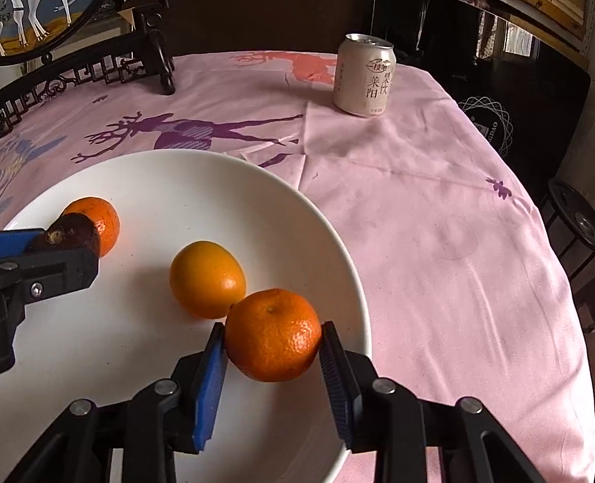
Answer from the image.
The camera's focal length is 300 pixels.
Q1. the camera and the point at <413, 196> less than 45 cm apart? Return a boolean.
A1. True

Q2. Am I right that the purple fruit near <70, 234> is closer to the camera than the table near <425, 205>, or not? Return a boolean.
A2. True

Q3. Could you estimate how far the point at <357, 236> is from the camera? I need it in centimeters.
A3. 19.8 cm

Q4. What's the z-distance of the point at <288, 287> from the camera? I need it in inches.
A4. 6.2 in

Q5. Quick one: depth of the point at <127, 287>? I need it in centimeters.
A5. 15.6 cm

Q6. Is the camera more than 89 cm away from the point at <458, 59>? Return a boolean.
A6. True

